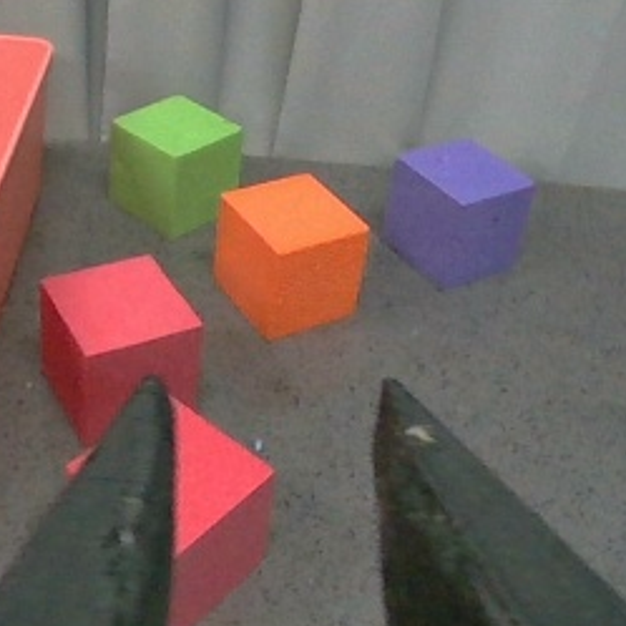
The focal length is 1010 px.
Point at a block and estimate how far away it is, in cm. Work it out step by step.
Pixel: (295, 250)
Opposite edges: (274, 183), (310, 327)
Apparent size = √((310 − 274)² + (327 − 183)²) = 148 px
Actual size ≈ 8.3 cm
Depth = focal length × actual size / apparent size = 1010 × 8.3 / 148 = 56.6 cm
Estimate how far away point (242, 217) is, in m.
0.548
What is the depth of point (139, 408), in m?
0.093
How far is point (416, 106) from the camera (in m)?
0.693
